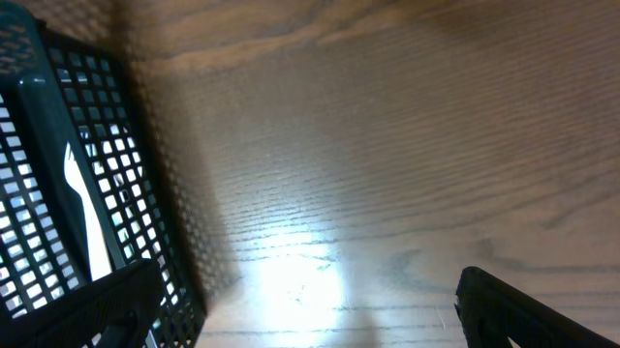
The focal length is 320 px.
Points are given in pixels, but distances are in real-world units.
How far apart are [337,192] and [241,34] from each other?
148mm

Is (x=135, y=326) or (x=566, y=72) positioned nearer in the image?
(x=135, y=326)

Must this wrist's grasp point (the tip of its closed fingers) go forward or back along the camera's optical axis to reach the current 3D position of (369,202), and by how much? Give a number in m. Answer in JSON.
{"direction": "forward", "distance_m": 0.167}

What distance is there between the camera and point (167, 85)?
0.261 meters

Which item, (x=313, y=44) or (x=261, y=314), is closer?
(x=313, y=44)

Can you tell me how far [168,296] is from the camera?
0.256 metres

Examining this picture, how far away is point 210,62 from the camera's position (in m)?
0.252

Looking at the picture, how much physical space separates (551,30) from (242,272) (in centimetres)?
31.0

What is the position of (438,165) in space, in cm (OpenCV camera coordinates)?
(10.4, -0.5, 24.9)

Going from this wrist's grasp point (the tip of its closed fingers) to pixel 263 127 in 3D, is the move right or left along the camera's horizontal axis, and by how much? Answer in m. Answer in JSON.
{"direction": "left", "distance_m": 0.036}

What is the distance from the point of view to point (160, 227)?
0.863ft

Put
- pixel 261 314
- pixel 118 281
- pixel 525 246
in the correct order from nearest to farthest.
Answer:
pixel 118 281, pixel 525 246, pixel 261 314

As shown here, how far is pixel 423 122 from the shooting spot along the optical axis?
0.243 meters

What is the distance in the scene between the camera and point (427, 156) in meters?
0.248

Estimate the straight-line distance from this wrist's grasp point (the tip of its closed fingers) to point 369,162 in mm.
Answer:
173

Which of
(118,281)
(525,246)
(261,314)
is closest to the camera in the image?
(118,281)

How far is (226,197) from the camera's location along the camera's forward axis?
0.908 feet

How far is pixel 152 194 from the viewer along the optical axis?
0.263 meters

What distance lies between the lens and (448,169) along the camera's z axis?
24.9 cm

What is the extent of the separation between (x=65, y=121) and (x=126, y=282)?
15.7cm

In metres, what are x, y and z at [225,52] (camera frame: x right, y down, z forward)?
(-0.065, -0.096, 0.249)

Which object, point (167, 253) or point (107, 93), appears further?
point (167, 253)

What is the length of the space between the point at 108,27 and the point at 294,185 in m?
0.201

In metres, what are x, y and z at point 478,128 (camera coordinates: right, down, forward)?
(0.131, -0.034, 0.239)

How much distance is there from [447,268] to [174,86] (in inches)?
10.86

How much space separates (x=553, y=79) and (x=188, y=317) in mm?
350

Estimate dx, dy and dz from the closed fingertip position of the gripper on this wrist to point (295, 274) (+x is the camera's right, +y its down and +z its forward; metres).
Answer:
(-0.010, 0.058, 0.191)
